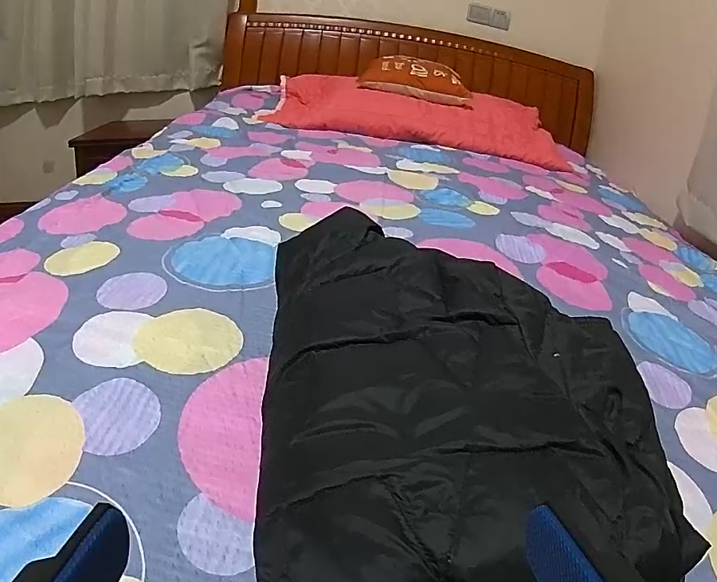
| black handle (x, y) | can't see any black handle |
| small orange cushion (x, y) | column 417, row 74 |
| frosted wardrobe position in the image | not in view |
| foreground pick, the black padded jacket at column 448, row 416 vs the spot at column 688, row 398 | black padded jacket at column 448, row 416 |
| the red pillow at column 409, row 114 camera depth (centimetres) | 140 |
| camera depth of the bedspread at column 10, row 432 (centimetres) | 28 |
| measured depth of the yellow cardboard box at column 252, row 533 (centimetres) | yellow cardboard box not visible |
